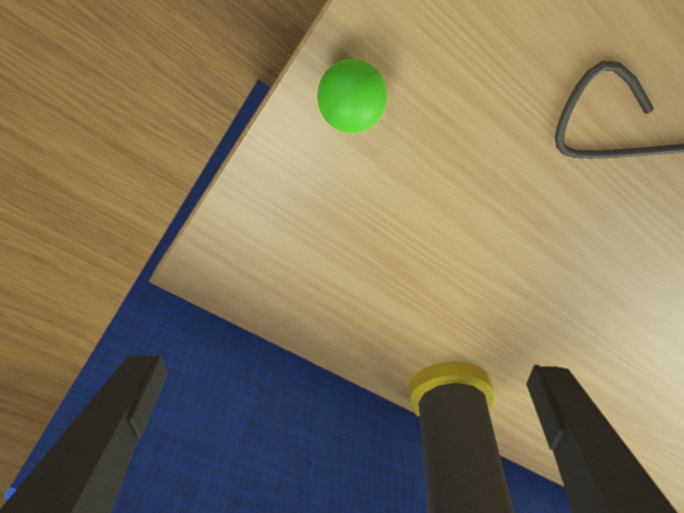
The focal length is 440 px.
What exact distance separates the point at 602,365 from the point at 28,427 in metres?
2.177

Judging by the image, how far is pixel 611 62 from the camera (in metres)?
0.270

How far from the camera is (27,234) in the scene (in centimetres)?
120.7

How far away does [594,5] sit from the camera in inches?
10.05

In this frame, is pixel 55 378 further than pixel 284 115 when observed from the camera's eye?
Yes

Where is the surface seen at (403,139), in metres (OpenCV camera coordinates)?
(0.043, -0.081, 0.311)

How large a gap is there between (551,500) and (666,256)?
1.430 feet

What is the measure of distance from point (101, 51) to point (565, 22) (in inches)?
36.75

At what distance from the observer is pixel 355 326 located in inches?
16.98

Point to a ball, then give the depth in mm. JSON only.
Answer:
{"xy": [352, 96], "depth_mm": 252}

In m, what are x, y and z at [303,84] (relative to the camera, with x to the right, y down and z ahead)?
(-0.025, -0.112, 0.290)

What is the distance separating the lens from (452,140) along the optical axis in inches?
12.19

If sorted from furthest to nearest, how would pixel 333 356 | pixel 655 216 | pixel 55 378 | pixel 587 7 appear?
pixel 55 378
pixel 333 356
pixel 655 216
pixel 587 7

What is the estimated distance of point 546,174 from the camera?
0.322m

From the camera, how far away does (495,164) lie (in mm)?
319

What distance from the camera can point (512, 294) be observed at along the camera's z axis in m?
0.396

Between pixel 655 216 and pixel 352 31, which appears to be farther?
pixel 655 216

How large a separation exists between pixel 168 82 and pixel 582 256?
34.67 inches
